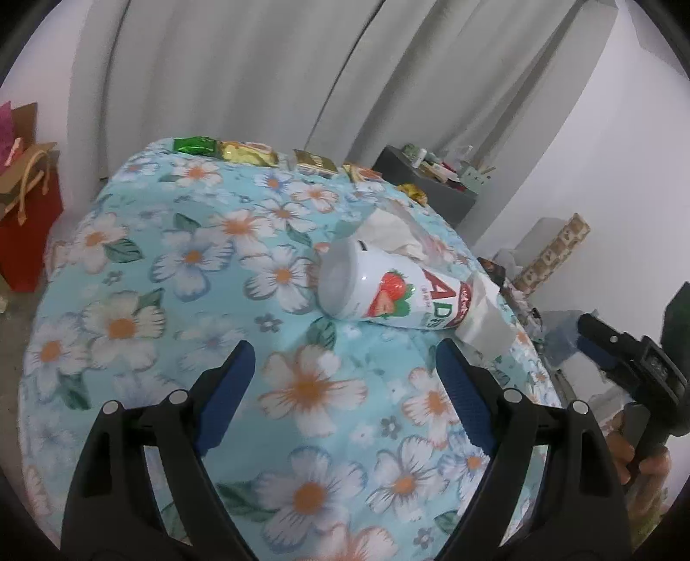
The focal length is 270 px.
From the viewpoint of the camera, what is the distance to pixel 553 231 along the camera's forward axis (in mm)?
1479

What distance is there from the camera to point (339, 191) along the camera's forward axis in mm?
383

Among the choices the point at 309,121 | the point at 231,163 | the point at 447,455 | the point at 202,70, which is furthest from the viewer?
the point at 309,121

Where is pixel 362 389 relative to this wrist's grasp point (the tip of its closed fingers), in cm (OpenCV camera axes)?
(1.2, 4.6, 4.8)

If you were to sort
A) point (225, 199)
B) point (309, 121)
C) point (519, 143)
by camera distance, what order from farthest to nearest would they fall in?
point (519, 143), point (309, 121), point (225, 199)

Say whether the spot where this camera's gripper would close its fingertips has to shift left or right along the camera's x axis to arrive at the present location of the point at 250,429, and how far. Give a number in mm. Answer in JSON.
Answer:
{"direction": "left", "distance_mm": 55}

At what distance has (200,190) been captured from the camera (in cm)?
24.8

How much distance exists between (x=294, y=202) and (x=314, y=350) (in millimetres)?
193

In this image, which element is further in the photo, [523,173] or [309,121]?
[523,173]

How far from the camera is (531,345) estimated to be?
13.33 inches

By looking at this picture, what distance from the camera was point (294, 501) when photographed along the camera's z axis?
10.5 centimetres

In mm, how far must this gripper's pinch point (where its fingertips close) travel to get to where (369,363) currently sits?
76

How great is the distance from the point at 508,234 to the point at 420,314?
1.74m

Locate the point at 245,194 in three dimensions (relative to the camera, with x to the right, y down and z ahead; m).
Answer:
(-0.115, -0.093, 0.279)

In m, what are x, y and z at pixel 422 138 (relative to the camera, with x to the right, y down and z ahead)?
(0.422, -0.762, 1.298)

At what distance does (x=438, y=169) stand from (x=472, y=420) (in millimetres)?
1382

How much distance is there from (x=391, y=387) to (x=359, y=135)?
3.831 feet

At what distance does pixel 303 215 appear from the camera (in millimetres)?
297

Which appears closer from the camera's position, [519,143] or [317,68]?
[317,68]

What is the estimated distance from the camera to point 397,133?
1.22 metres

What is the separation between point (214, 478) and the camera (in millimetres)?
96

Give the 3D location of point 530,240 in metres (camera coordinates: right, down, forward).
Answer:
(1.380, -0.263, 1.635)

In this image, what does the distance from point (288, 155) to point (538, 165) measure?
1463 mm

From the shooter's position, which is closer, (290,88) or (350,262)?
(350,262)

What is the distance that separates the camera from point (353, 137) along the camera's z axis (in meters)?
1.04

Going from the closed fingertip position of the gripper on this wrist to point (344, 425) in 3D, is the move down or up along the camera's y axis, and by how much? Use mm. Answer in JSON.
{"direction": "down", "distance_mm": 62}

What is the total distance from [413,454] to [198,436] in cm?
15.4
